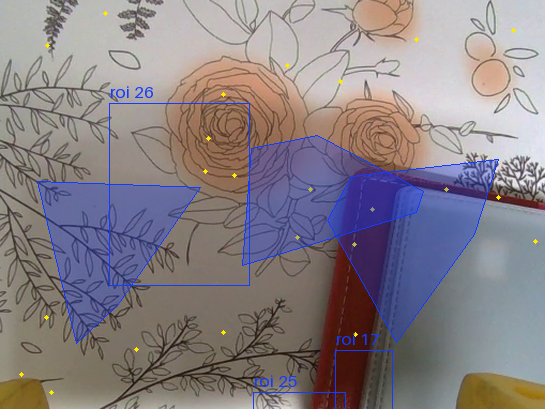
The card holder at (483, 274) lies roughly 0.08 m from the fingertips.
